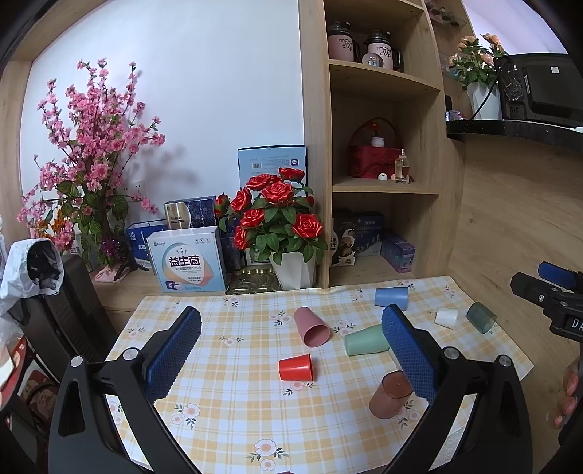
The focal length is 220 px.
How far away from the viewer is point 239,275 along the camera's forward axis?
918 millimetres

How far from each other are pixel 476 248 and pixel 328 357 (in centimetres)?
64.4

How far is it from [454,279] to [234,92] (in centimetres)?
121.7

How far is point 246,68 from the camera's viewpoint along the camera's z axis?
29.69 inches

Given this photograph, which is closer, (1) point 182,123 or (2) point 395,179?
(2) point 395,179

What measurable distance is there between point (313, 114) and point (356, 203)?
47.9cm

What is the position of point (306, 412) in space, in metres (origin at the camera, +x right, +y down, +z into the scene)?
(0.033, 0.340, 0.353)

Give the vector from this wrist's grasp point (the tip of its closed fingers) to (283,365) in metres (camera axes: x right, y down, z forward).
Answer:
(-0.015, 0.225, 0.294)

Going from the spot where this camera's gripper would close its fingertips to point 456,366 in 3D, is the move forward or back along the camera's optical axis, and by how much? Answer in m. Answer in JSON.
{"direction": "back", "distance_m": 0.075}

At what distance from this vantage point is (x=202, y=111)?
31.98 inches

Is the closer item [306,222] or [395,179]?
[306,222]

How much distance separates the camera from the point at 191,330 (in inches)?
3.78

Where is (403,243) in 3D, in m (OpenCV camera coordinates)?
(0.489, 0.007, 0.887)

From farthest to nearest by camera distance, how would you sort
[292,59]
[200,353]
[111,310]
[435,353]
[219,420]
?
[292,59] > [111,310] > [200,353] > [219,420] > [435,353]

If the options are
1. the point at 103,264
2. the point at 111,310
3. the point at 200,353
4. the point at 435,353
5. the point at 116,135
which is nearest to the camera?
the point at 435,353

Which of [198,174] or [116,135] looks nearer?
[116,135]

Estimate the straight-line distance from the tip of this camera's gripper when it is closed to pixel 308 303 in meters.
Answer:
0.589

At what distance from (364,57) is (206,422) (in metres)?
1.137

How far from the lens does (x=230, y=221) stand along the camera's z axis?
0.856 m

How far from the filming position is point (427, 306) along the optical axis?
2.059ft

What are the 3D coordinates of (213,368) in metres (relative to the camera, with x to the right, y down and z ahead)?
(-0.184, 0.303, 0.456)

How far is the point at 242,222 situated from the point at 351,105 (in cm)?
72.4

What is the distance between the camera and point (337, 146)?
897 mm

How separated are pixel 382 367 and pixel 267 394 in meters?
0.272

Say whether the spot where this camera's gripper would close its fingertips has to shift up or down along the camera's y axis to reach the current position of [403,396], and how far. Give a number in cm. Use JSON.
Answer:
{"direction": "down", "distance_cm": 23.0}

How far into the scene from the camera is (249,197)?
61.7 centimetres

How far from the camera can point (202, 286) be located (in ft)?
2.624
